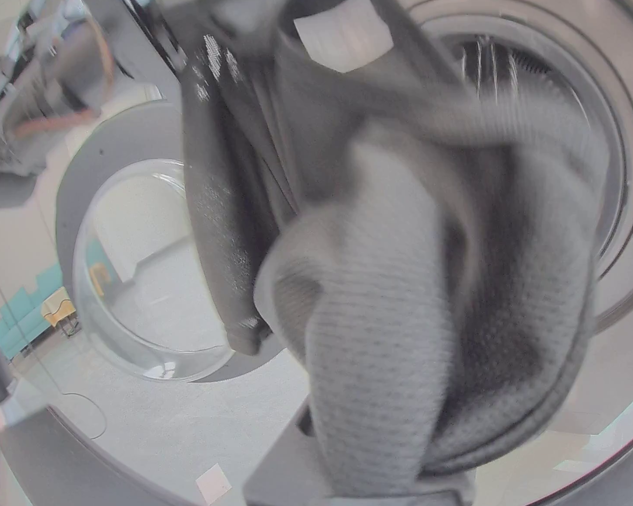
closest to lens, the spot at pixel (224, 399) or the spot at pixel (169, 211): spot at pixel (169, 211)
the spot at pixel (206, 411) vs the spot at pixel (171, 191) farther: spot at pixel (206, 411)
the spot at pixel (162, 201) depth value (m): 0.264
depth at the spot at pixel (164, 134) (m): 0.238
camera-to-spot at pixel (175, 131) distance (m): 0.240
